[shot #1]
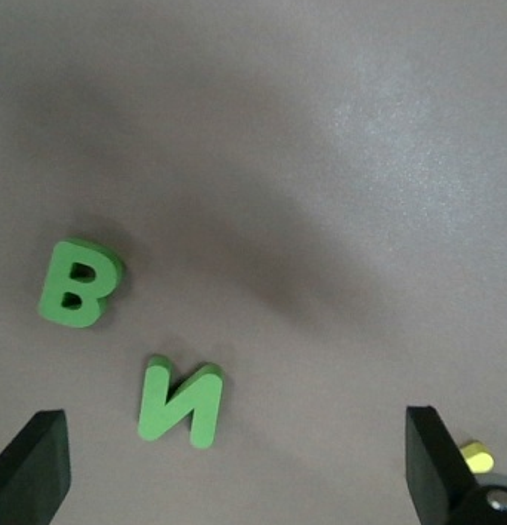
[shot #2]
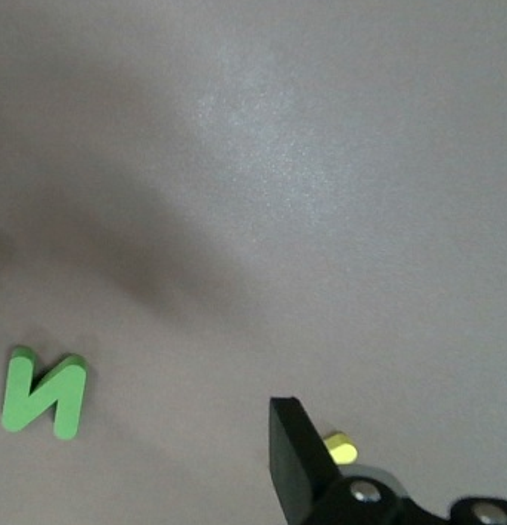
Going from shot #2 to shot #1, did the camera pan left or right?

left

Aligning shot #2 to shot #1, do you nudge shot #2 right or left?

right

